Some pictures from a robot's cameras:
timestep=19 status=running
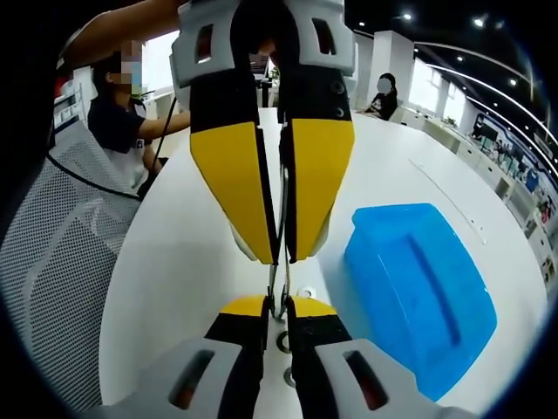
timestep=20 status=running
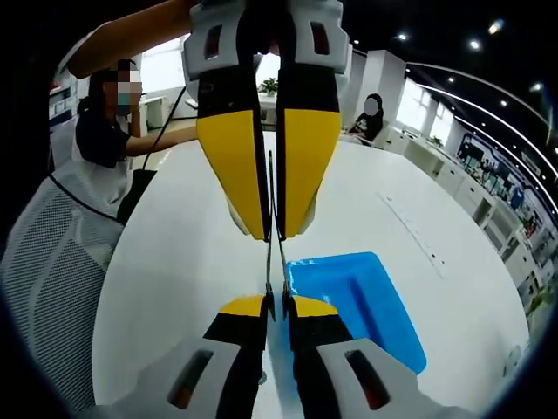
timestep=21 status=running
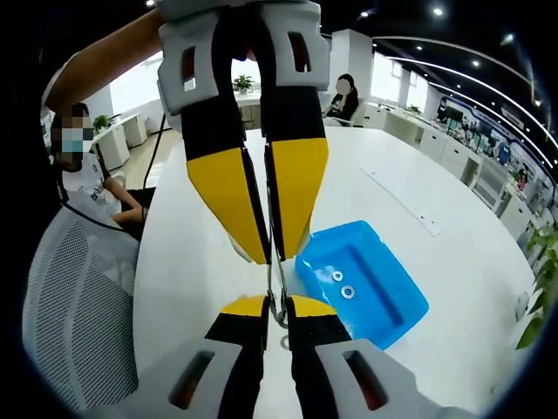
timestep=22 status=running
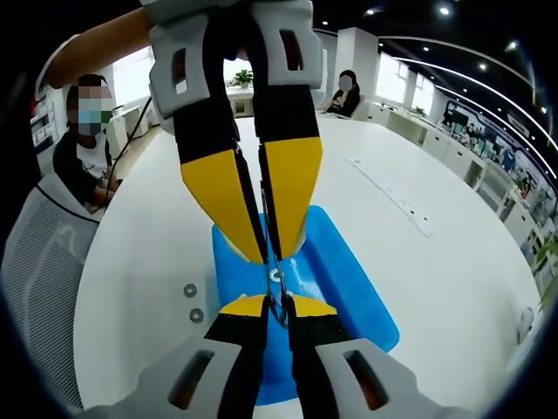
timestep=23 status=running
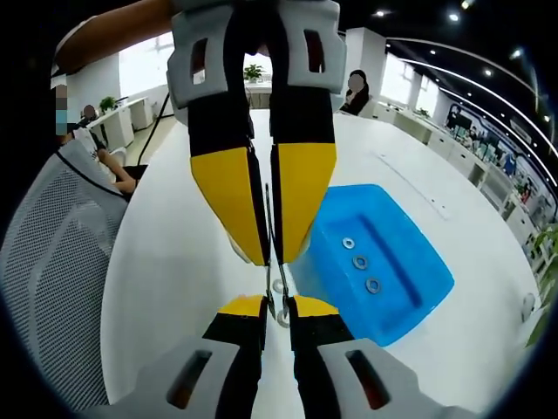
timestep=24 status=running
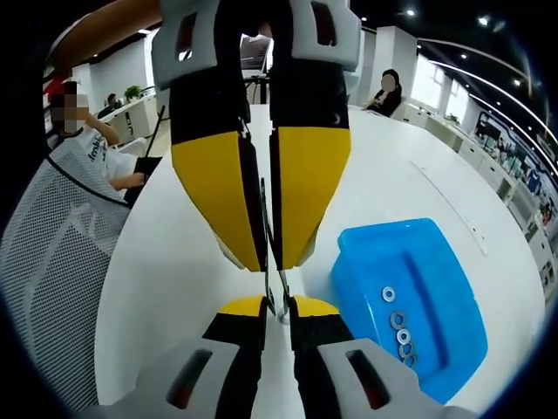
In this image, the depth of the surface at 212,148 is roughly 0.044 m.
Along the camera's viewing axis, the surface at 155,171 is 0.284 m out.
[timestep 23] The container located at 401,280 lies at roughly 0.174 m from the camera.
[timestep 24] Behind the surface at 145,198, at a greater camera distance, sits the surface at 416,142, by 0.269 m.
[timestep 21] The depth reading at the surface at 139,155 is 2.503 m.
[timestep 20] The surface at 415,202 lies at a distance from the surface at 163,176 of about 0.702 m.
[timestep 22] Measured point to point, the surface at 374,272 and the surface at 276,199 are 0.198 m apart.
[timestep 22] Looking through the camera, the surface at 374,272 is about 0.204 m away.
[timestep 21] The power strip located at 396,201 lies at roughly 0.392 m from the camera.
